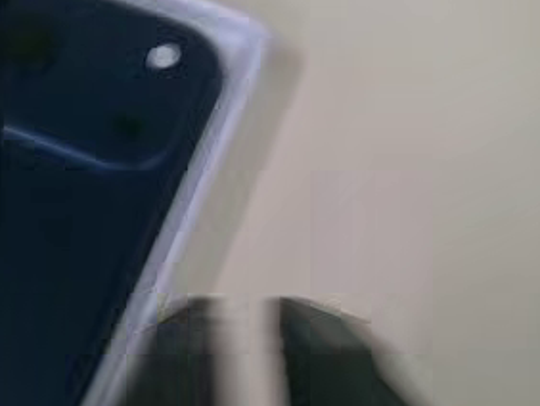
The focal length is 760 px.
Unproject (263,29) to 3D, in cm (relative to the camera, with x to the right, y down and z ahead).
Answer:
(-0.2, -4.3, 19.3)

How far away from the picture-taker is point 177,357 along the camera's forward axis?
0.253ft

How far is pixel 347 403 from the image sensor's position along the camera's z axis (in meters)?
0.07

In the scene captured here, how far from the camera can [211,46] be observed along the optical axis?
187mm

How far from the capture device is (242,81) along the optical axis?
7.36 inches

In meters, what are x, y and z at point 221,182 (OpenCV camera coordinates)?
(-0.012, -0.004, 0.176)

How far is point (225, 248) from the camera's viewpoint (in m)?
0.17

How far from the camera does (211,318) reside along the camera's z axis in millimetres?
87

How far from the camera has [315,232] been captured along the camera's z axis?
0.18 m

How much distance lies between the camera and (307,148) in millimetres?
184

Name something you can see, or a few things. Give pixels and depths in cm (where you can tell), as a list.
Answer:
- pale table (533, 54)
- white box (217, 129): 18.0 cm
- phone (45, 284)
